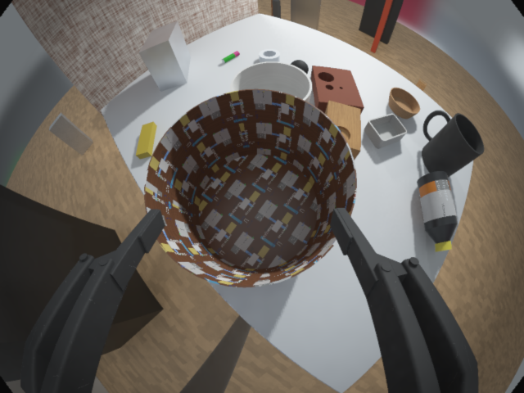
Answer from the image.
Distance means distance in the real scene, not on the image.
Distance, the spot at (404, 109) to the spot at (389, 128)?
6cm
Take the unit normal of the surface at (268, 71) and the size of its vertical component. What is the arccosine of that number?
88 degrees
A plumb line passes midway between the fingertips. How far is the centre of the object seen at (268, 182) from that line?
5cm
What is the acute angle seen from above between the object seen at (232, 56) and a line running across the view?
46 degrees
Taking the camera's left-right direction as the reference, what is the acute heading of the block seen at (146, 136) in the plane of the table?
82 degrees
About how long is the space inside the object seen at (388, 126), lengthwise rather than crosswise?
7cm
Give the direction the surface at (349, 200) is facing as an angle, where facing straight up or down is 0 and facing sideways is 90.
89 degrees
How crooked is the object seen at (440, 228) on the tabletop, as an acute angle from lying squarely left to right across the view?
88 degrees
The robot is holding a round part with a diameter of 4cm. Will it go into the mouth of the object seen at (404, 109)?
yes
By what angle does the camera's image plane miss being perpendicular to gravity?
19 degrees
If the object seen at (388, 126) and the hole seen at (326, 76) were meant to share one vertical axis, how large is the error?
16cm
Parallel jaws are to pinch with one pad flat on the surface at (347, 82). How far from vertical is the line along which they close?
0 degrees
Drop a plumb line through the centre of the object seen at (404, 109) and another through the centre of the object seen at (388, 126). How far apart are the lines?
11cm
